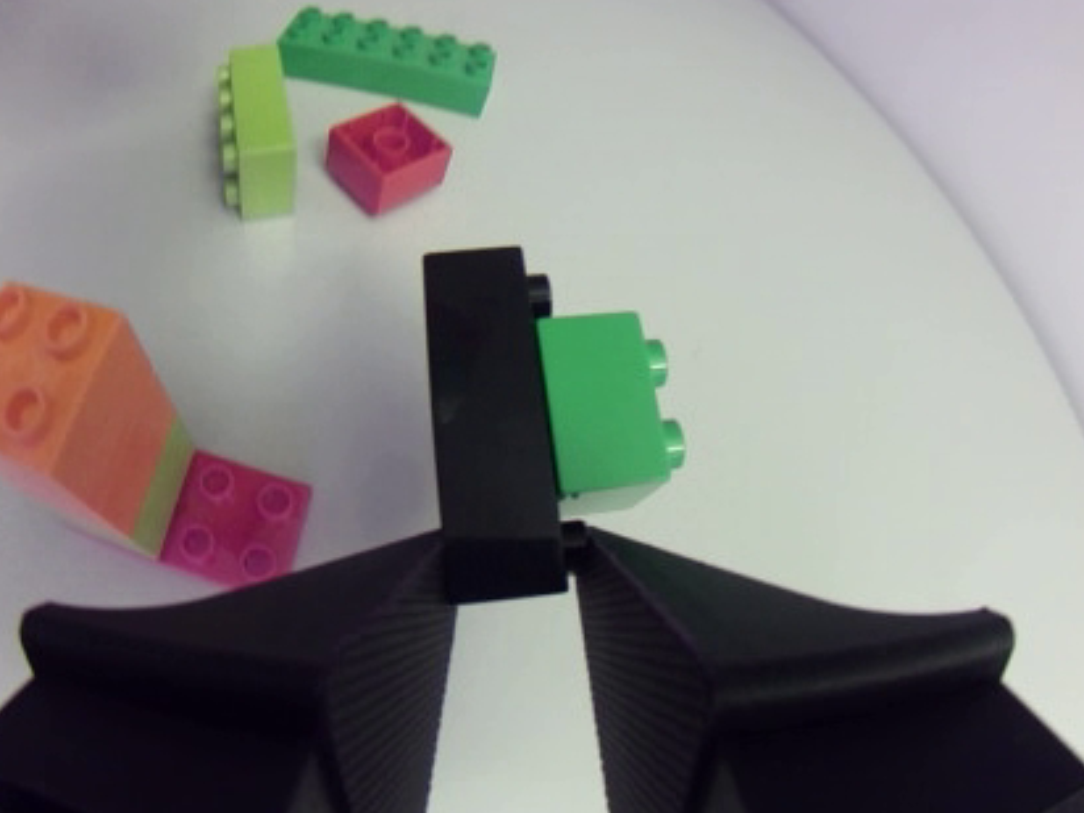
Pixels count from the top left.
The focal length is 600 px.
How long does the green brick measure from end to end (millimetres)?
Roughly 36 mm
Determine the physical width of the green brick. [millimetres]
Roughly 22 mm
